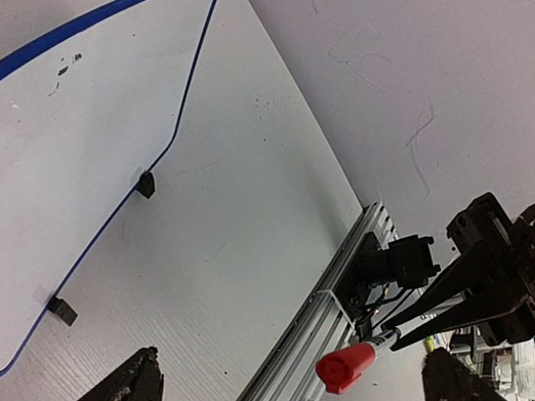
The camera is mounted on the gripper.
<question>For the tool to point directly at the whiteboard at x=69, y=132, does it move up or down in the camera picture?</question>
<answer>Up</answer>
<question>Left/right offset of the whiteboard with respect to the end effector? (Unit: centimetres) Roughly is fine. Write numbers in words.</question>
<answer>Twelve centimetres to the left</answer>
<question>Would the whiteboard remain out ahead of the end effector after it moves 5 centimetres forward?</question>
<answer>Yes</answer>
